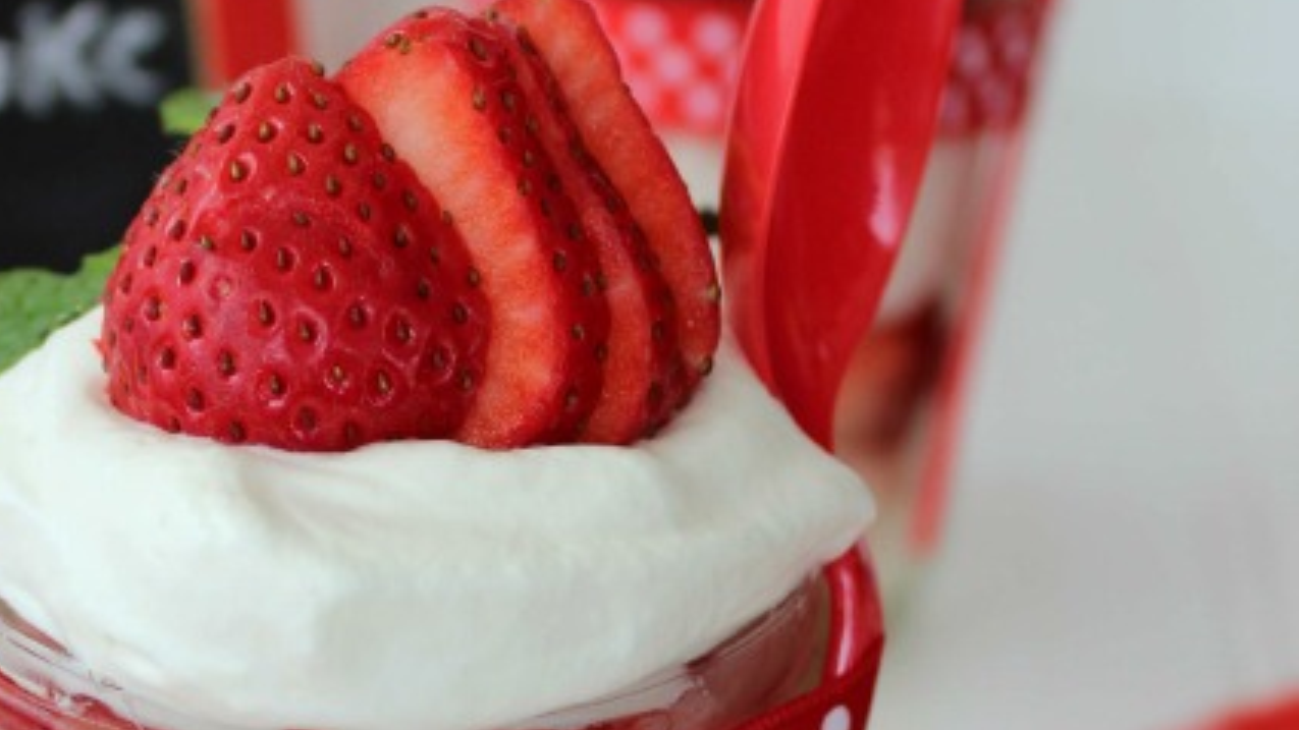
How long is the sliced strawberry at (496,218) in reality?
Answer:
roughly 3.6 cm
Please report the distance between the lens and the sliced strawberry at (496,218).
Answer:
roughly 35.2 cm
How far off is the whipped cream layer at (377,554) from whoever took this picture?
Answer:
roughly 34.2 cm
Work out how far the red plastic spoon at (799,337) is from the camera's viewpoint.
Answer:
roughly 38.5 cm
